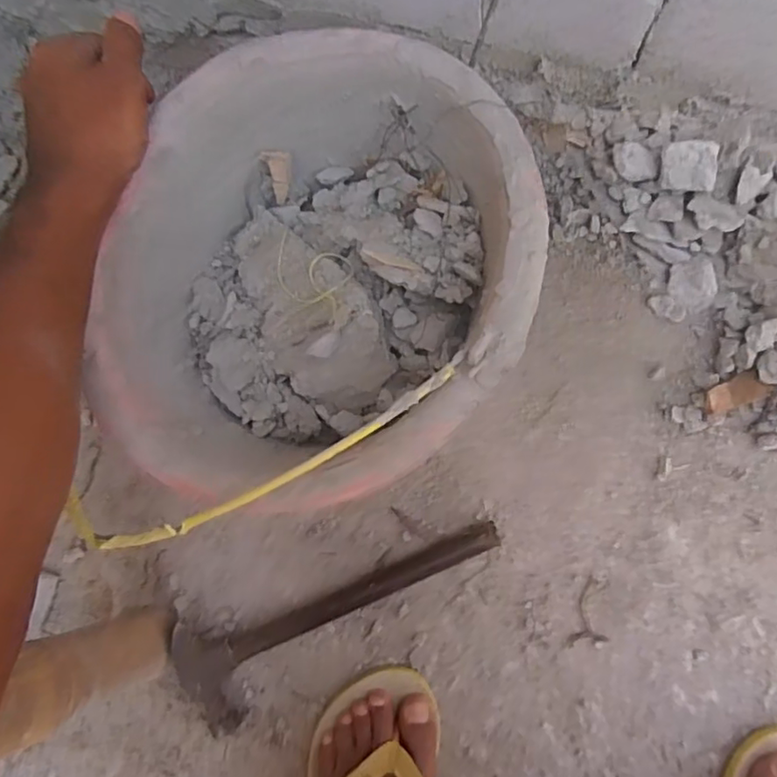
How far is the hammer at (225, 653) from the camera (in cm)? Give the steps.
Edge pixels: (205, 719), (490, 522)
Real span across the line of sight ≈ 28.6 cm
Span in the image = √((490 − 205)² + (719 − 522)²) = 346 px
Focal length ≈ 610 px
Depth = focal length × real span ÷ span in the image = 610 × 28.6 ÷ 346 = 50.4 cm
